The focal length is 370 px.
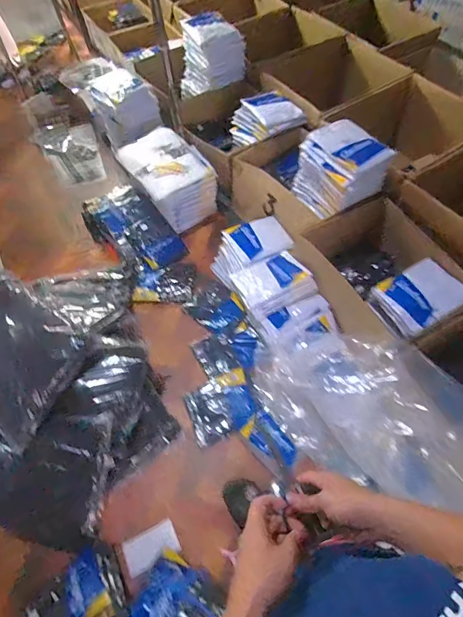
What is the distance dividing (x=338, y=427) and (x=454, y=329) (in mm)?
657

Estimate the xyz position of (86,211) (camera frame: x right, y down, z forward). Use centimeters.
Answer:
(-81.8, -54.6, 209.6)

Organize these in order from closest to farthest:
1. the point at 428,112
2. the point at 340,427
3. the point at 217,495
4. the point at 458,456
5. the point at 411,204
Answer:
the point at 458,456 → the point at 340,427 → the point at 217,495 → the point at 411,204 → the point at 428,112

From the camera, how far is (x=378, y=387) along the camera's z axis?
117.2cm

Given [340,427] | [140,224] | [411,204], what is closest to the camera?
[340,427]

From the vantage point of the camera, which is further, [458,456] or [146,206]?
[146,206]

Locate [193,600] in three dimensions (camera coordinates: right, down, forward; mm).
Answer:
(-114, 879, 1124)

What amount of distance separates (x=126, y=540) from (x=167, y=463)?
274 millimetres

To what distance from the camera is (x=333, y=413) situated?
1295 millimetres

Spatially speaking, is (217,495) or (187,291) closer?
(217,495)

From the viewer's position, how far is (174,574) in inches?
46.45

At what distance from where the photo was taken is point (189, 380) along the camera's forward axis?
1594 mm

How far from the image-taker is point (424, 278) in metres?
1.610

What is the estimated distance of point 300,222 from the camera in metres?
1.801

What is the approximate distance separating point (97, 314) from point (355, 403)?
103.3 cm

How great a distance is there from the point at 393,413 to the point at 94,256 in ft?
5.361

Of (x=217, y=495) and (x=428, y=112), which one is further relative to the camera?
(x=428, y=112)

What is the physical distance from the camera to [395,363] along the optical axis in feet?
4.002

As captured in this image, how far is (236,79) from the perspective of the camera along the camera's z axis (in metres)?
2.278

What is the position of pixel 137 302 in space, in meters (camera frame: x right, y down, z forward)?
(-0.450, -0.030, 1.777)

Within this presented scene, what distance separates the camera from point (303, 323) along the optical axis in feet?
4.918

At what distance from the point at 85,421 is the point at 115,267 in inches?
34.41

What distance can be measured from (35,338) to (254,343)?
32.90 inches
